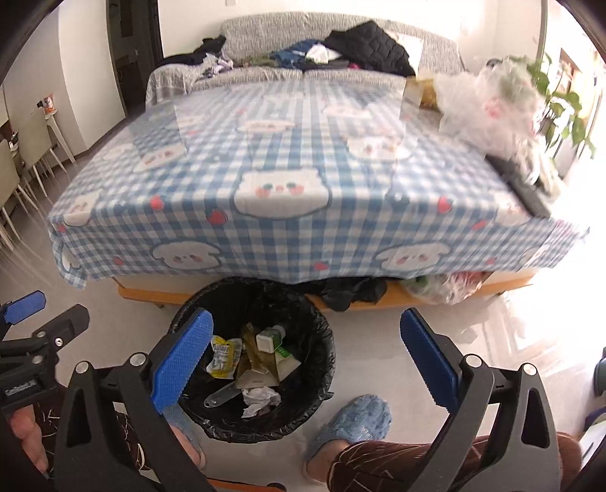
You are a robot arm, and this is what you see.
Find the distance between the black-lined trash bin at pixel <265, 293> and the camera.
15.8 inches
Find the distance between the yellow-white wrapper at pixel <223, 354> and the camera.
17.3 inches
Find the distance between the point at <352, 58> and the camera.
41.9 inches
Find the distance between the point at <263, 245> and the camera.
11.5 inches
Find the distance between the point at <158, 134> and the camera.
14.7 inches
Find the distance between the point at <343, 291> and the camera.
18.2 inches
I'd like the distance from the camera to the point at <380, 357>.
22.3 inches
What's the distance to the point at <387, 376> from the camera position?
20.9 inches
